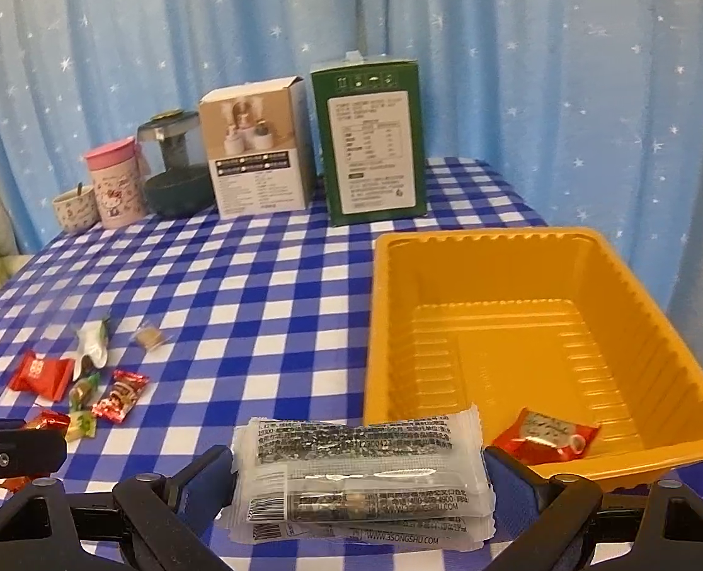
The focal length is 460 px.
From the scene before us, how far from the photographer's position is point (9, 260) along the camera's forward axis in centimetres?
118.6

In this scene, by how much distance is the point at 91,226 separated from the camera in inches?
30.08

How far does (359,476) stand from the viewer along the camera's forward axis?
4.64 inches

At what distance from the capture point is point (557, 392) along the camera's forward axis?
32.6 centimetres

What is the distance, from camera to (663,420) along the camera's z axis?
0.249 m

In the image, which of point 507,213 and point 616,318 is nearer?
point 616,318

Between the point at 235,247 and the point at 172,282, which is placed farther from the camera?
the point at 235,247

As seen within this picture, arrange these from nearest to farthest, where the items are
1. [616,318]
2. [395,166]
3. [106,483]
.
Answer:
[106,483] < [616,318] < [395,166]

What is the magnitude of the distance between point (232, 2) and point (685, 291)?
1149mm

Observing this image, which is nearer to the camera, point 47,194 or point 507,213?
point 507,213

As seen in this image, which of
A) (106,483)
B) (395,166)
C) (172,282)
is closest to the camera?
(106,483)

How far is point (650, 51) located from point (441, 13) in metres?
0.387

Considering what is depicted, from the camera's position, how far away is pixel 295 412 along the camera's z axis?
339mm

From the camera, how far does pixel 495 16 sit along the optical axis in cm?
71.9

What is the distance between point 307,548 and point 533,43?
2.727 ft

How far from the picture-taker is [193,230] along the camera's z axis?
66.8 centimetres

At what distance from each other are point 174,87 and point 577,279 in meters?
0.880

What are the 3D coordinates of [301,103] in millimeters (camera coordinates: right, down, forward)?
(-72, -265, 645)

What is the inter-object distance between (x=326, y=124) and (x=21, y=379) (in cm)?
43.5

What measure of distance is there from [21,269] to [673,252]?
4.190 feet

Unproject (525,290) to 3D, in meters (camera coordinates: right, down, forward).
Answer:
(0.163, 0.002, 0.422)

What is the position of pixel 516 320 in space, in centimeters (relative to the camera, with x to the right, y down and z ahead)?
(14.8, 2.9, 40.3)

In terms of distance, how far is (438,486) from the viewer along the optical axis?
0.115m
